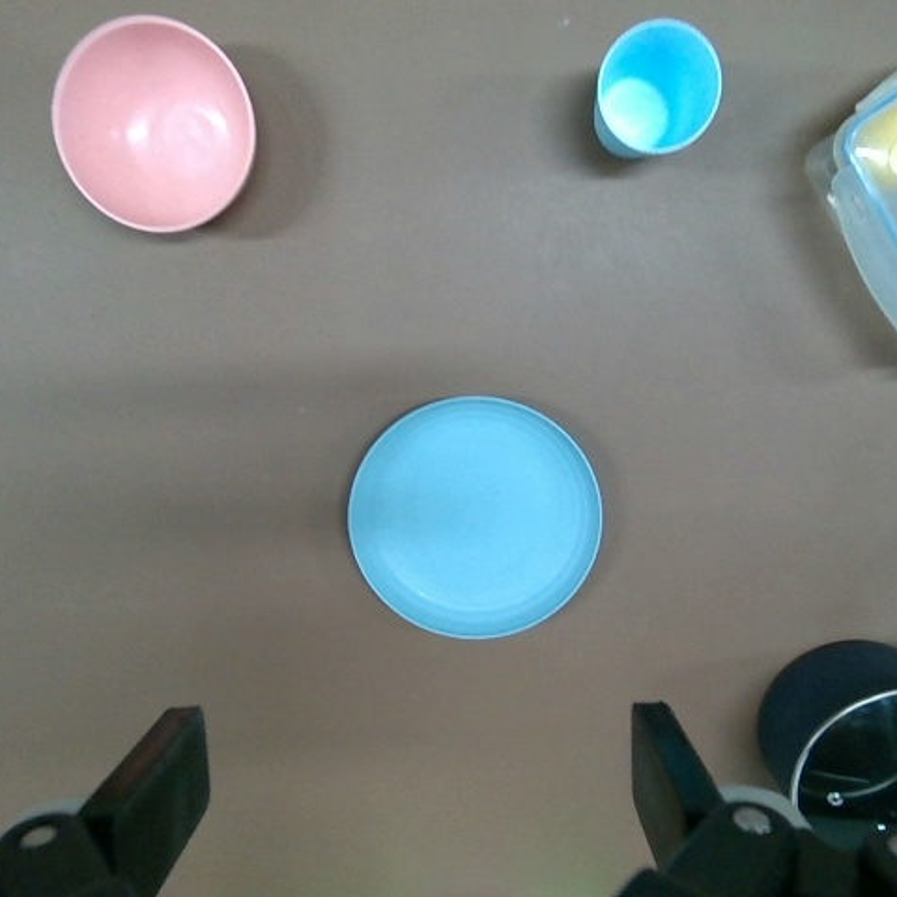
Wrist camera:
1. What's the straight-line gap from fingertip to the blue plate at (475, 503)? I need it in cm.
The distance from the fingertips to the blue plate at (475, 503) is 43.0 cm.
